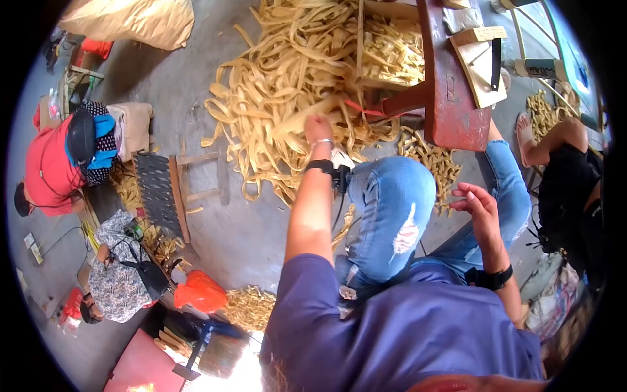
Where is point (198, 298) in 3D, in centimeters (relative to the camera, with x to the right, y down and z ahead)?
(-76.3, 71.6, 106.3)

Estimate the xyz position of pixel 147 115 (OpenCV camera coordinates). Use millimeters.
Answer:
(-772, -364, 656)

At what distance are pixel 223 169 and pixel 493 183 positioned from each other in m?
0.954

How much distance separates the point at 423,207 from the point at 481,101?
0.188 meters

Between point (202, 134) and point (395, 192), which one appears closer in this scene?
point (395, 192)

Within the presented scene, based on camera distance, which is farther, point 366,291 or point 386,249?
point 366,291

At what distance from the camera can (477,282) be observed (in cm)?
26.5

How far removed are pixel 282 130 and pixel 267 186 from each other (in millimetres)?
285

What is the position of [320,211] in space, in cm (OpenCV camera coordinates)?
(1.8, 3.5, 36.2)

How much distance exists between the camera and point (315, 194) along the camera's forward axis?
0.371 meters

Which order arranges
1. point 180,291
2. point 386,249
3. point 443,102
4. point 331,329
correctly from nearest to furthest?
point 331,329 < point 443,102 < point 386,249 < point 180,291

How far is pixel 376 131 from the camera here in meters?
0.623

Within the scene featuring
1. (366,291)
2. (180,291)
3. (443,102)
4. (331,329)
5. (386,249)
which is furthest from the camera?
(180,291)

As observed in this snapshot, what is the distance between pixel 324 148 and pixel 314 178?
0.299ft

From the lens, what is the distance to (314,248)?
1.062ft

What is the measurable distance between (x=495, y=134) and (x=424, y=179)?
47.3 centimetres

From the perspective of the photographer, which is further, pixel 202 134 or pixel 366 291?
pixel 202 134

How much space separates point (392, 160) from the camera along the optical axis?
0.913 feet

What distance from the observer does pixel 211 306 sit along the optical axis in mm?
1091

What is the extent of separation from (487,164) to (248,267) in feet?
4.001

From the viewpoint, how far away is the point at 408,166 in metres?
0.261

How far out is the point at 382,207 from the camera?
0.278 metres

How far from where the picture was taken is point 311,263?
26.3 centimetres
